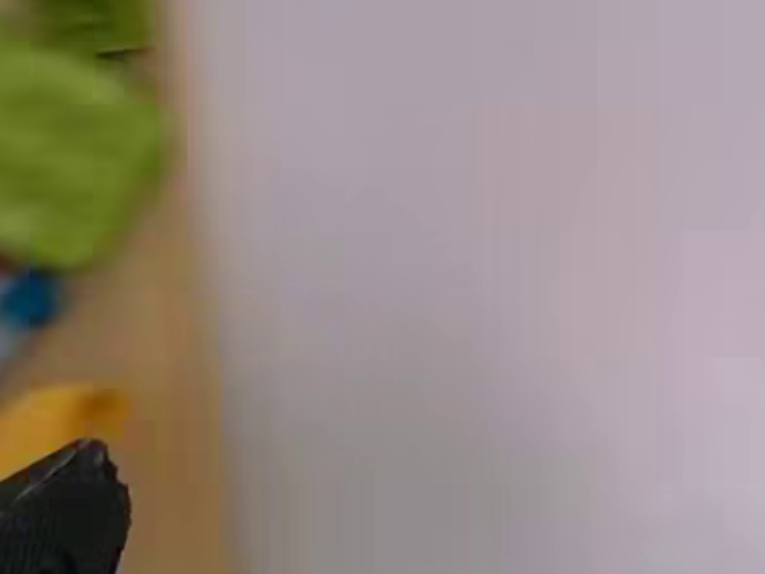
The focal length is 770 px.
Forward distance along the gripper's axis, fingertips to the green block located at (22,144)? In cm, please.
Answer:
12.7cm.
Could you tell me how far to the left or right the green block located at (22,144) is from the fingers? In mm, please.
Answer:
Left 129mm.
